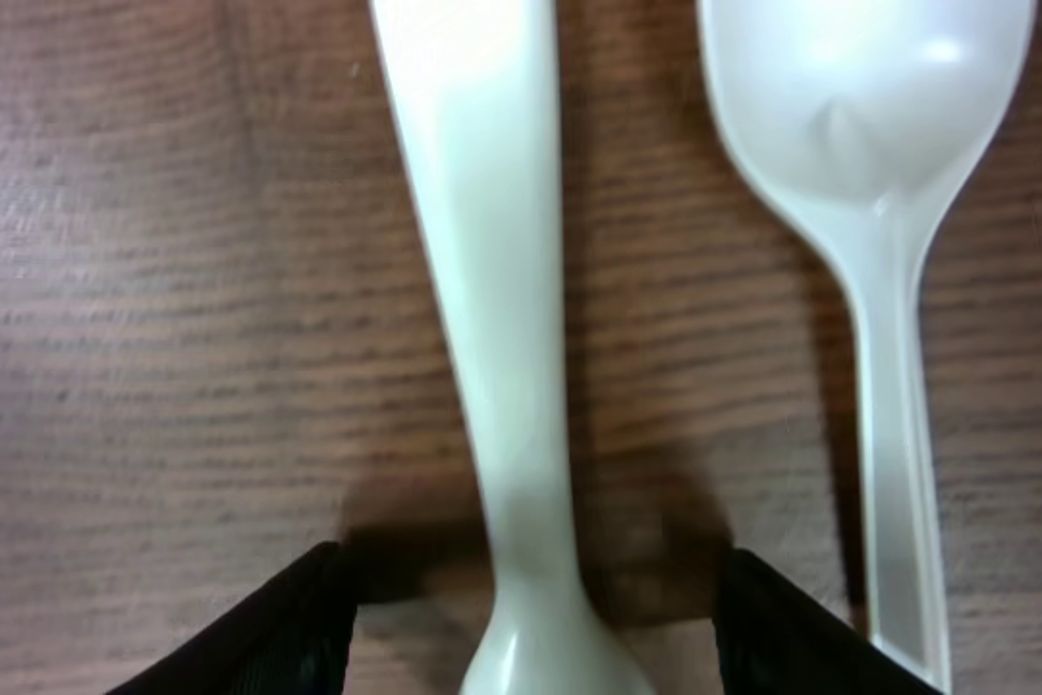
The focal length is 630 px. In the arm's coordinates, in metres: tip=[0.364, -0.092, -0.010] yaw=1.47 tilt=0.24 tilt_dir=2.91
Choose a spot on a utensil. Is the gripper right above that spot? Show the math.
Utensil: pixel (861, 85)
Where the gripper would land: (531, 575)
Error right in the image ≈ 0.039 m
Error up in the image ≈ 0.068 m
Image right, in the arm's axes = (cos(yaw), sin(yaw)) = (cos(1.47), sin(1.47)) = (0.101, 0.995)
Image up, in the arm's axes = (-sin(yaw), cos(yaw)) = (-0.995, 0.101)
Move = error right · image right + error up · image up = 0.039 · (0.101, 0.995) + 0.068 · (-0.995, 0.101) = (-0.064, 0.046) m
Target = tip + move = (0.364, -0.092) + (-0.064, 0.046) = (0.300, -0.046) m
Distance to move = √((-0.064)² + 0.046²) = 0.079 m
Lined up (within 0.02 m)? 0.079 ≥ 0.02, so no
